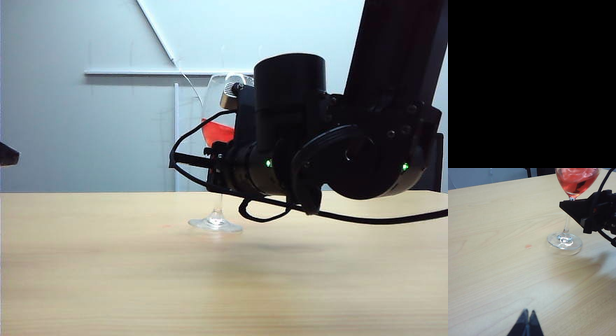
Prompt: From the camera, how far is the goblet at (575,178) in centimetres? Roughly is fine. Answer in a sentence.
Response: I'd say 24 cm.

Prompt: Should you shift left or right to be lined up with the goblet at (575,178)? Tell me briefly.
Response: Right, I think.

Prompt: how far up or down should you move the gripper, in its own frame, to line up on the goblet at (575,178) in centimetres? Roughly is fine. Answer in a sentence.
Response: Move 6 cm up.

